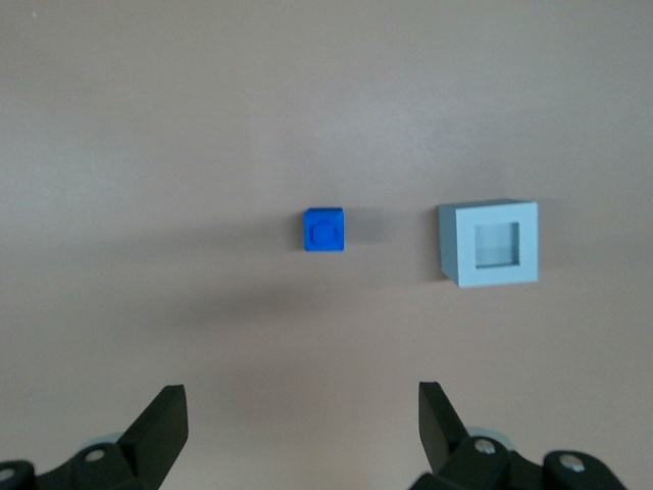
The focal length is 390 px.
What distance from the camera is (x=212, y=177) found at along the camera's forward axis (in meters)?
0.513

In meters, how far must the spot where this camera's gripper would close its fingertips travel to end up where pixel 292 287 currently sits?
0.384

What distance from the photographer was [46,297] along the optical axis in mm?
544

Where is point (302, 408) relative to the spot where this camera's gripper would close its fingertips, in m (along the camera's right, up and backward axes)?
(-0.031, -0.182, -0.410)

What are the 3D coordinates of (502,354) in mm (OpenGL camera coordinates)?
(239, -152, -546)

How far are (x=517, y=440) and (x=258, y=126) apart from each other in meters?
0.573

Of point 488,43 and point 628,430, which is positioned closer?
point 488,43

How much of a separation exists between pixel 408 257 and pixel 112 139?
0.417 metres

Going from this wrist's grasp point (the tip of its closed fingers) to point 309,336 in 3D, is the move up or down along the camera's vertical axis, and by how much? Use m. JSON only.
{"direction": "down", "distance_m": 0.073}

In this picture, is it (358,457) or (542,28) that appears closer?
(542,28)

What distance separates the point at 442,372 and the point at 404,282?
14.2cm

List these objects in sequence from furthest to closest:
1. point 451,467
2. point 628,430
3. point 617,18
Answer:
point 628,430 > point 617,18 > point 451,467

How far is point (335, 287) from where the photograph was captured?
1.755 ft

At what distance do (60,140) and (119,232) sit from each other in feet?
0.455

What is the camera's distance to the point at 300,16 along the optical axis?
478 mm

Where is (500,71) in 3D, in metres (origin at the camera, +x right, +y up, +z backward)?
(0.210, 0.216, -0.484)

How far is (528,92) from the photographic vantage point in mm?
488

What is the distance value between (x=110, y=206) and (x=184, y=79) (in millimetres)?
194

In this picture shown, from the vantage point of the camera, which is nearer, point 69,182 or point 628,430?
point 69,182

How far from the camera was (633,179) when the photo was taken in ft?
1.649

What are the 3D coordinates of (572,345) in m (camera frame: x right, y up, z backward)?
(0.336, -0.139, -0.542)

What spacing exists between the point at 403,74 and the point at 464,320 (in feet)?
1.094

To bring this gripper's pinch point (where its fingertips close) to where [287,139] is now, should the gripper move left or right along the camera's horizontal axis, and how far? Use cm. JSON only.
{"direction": "left", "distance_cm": 4.6}

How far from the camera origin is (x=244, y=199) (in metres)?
0.518

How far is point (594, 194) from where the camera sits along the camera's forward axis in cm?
50.7

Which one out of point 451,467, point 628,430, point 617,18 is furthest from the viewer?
point 628,430

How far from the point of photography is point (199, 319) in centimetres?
54.6
